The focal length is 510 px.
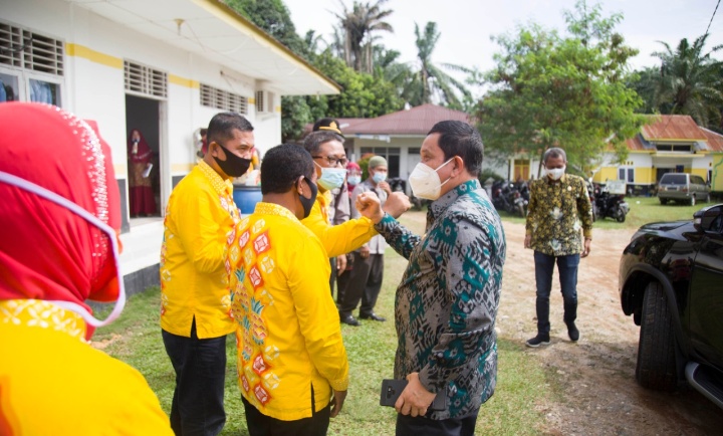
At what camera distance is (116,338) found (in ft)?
16.2

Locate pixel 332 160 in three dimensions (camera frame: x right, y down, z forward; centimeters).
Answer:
(-21, -43, 379)

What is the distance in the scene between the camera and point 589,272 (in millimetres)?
8594

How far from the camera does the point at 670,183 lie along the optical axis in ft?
83.7

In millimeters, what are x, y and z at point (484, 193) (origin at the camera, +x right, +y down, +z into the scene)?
(515, -103, 2123)

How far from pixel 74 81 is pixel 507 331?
5.75m

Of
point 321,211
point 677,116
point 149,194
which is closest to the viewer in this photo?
point 321,211

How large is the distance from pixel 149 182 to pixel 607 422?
8194 mm

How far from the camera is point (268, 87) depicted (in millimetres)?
12711

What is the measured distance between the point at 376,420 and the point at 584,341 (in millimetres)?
2684

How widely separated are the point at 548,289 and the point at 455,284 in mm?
3353

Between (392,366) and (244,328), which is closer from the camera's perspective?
(244,328)

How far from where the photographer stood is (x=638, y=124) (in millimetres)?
18594

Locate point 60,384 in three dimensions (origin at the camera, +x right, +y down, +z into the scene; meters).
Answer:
(-0.47, 0.26, 0.79)

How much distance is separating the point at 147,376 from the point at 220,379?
1613 mm

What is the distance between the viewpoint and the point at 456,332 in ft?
6.06

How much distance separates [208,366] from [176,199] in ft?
2.99

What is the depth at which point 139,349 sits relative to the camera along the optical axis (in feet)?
15.3

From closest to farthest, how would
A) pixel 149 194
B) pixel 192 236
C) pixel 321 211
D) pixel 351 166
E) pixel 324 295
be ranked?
pixel 324 295 → pixel 192 236 → pixel 321 211 → pixel 351 166 → pixel 149 194

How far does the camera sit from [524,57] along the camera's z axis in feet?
62.1

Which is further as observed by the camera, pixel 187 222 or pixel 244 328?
pixel 187 222

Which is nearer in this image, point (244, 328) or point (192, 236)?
point (244, 328)

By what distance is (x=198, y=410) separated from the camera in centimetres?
274
